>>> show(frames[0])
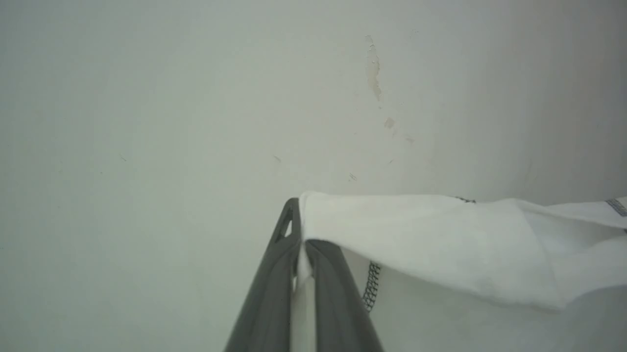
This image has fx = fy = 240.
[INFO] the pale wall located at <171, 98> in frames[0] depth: 317 millimeters.
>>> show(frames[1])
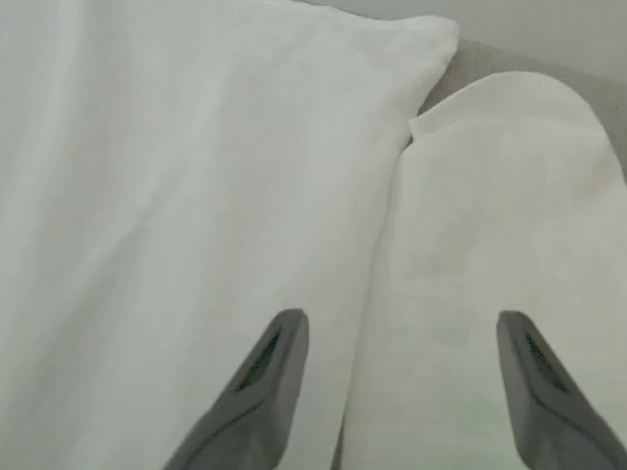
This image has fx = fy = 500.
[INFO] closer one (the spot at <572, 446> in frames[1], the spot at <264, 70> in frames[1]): The spot at <572, 446> in frames[1].
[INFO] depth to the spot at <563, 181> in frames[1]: 171 millimeters.
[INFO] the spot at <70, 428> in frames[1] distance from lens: 109 millimeters.
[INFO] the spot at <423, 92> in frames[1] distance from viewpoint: 205 millimeters.
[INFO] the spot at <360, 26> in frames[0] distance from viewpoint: 352 millimeters.
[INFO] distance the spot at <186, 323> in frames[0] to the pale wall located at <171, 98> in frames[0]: 325 millimeters.
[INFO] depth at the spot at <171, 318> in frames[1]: 126 millimeters.
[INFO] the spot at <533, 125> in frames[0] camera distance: 402 millimeters.
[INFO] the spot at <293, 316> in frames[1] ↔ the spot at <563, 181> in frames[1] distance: 122 millimeters.
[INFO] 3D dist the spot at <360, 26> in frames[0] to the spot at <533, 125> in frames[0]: 343 millimeters.
